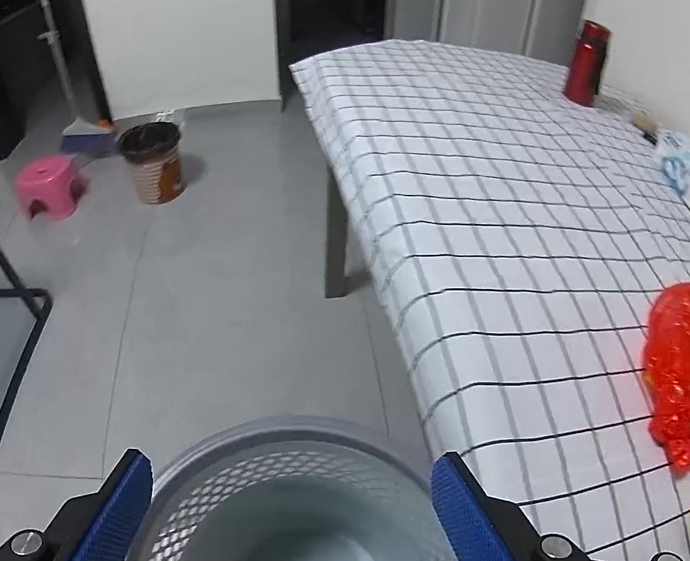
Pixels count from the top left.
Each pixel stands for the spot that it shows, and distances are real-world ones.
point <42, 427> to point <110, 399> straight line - 9.2 in
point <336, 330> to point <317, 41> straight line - 112.7 in
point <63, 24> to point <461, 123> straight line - 93.1 in
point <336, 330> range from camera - 50.0 in
